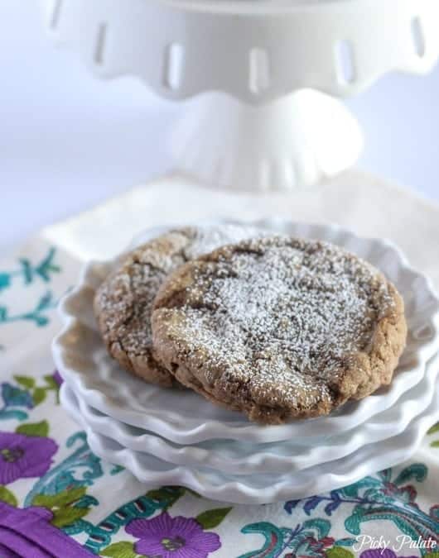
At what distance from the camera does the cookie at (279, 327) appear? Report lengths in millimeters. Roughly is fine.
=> 524 mm
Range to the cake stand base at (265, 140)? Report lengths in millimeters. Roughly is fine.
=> 716 mm
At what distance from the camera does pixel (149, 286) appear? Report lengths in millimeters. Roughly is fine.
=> 555 mm
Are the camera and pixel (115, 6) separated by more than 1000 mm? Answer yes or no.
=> no
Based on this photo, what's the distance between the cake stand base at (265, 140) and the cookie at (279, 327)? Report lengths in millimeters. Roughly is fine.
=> 213 mm
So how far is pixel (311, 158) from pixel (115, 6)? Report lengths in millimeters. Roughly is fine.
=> 140 mm
